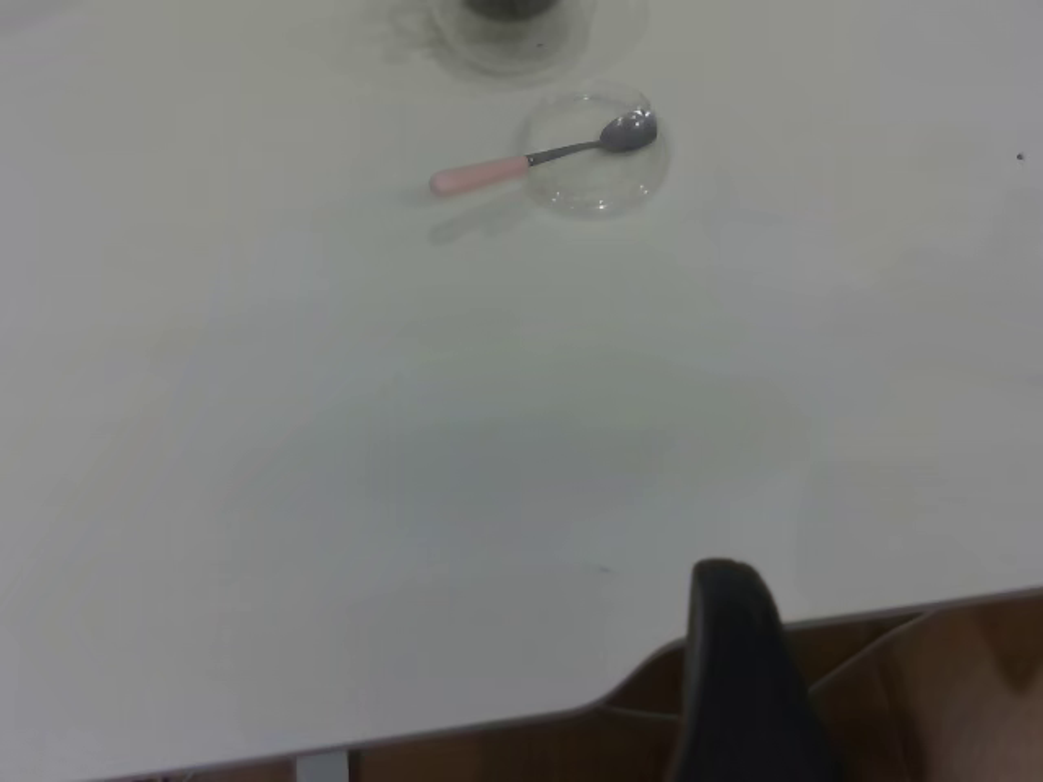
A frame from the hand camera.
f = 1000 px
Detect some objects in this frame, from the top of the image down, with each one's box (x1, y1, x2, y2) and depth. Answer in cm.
clear glass saucer: [522, 81, 670, 217], 57.0 cm
spoon with pink handle: [430, 109, 658, 196], 57.8 cm

